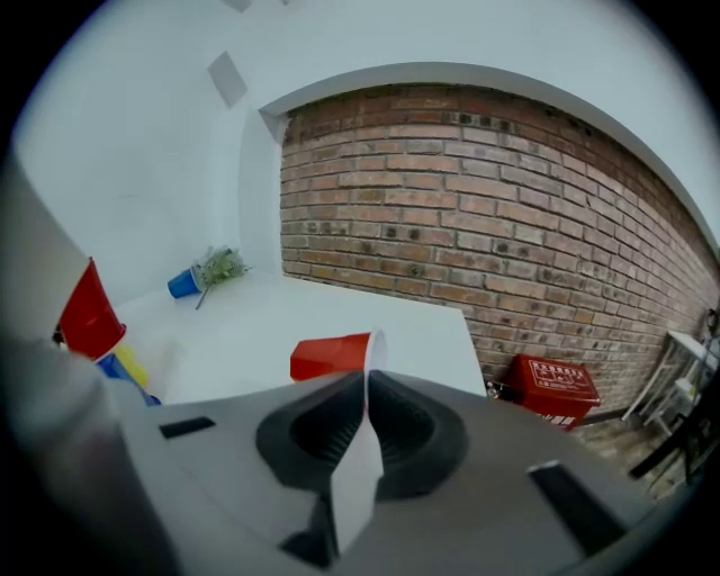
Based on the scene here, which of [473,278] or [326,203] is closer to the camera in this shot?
[473,278]

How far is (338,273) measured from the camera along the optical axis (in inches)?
26.47

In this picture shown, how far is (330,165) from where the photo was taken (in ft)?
1.818

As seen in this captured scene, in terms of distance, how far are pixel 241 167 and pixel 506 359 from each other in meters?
1.270

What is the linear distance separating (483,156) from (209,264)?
89.8 cm

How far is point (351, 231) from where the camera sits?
1.978 feet

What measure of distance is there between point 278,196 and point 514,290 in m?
1.009

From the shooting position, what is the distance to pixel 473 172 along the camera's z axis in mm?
414

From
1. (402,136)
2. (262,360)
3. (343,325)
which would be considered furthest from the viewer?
(402,136)

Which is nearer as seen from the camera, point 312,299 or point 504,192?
point 312,299

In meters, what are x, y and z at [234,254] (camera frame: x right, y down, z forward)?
(-0.420, -0.104, 0.460)

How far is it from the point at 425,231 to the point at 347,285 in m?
0.356

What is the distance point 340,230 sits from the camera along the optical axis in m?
0.616

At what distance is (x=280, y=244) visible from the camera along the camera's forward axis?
73.5cm

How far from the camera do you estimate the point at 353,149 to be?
509mm

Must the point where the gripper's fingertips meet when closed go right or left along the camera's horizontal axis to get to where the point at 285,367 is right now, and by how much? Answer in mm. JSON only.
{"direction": "left", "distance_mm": 87}

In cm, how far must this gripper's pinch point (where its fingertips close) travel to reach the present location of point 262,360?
14.6

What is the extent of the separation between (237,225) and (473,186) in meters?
0.828

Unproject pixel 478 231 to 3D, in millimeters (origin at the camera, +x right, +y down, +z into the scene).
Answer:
(355, -177, 462)

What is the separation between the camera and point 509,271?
45.9 centimetres

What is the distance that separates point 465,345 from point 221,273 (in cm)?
62.1

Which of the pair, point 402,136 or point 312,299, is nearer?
point 312,299

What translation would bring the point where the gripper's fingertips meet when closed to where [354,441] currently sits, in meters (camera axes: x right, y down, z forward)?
(-0.002, 0.072, 0.002)

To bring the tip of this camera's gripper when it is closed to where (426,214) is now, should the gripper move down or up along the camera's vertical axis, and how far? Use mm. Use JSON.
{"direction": "up", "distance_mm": 288}

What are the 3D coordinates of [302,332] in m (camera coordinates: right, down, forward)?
(-0.097, 0.069, 0.244)

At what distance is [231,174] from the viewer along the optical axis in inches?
18.86

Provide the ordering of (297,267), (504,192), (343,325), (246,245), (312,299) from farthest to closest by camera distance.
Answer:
(297,267) > (246,245) > (504,192) > (312,299) > (343,325)
